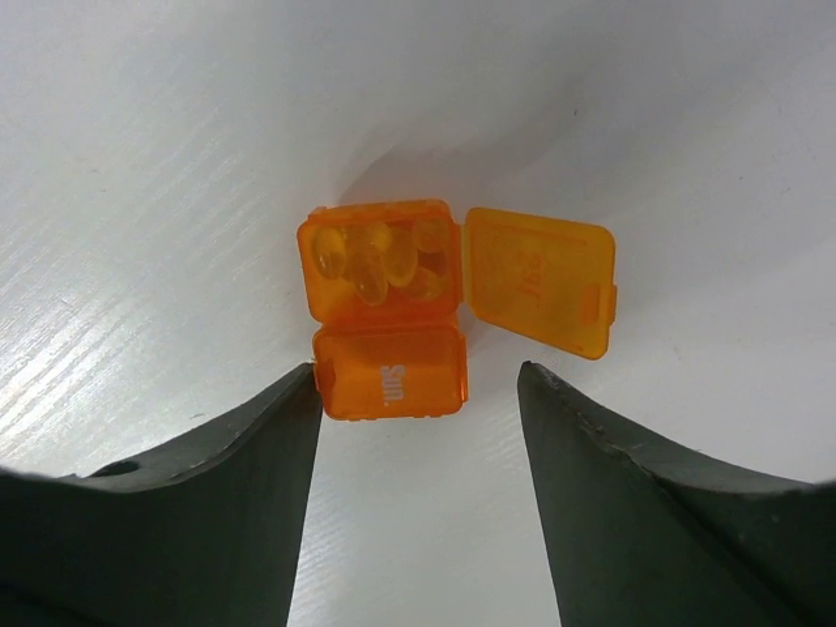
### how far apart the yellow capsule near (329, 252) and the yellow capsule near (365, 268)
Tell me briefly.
Estimated: 0.009 m.

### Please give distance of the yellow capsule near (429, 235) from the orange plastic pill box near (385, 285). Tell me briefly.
Straight line: 0.016 m.

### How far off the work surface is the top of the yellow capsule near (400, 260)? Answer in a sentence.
Its top is 0.025 m up.

